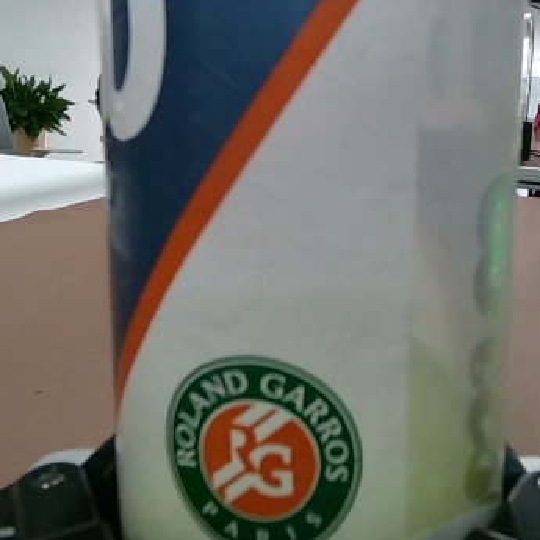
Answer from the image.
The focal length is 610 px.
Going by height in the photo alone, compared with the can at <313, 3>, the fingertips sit lower.
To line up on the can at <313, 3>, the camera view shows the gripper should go up.
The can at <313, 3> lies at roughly 0.078m from the camera.
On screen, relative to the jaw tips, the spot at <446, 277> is higher.
